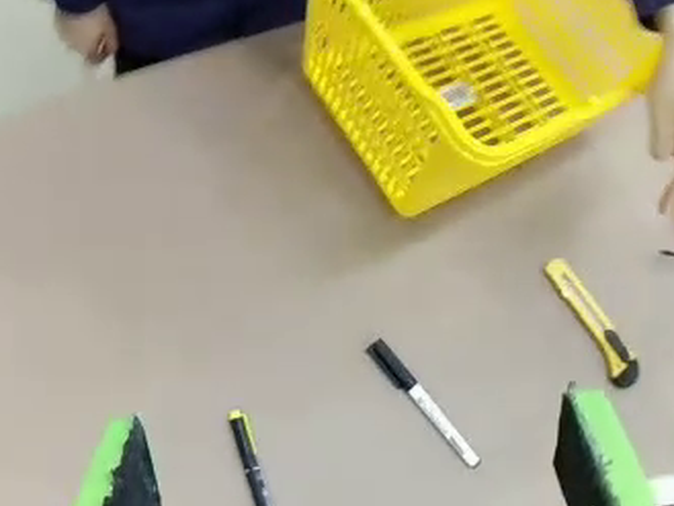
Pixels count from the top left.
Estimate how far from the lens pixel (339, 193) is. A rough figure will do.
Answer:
around 0.68 metres
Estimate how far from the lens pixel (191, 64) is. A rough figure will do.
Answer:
around 0.69 metres
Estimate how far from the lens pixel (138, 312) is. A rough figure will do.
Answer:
around 0.58 metres
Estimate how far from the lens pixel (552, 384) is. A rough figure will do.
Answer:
around 0.66 metres
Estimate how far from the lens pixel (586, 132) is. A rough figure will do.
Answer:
around 0.80 metres
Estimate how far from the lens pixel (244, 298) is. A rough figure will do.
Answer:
around 0.61 metres
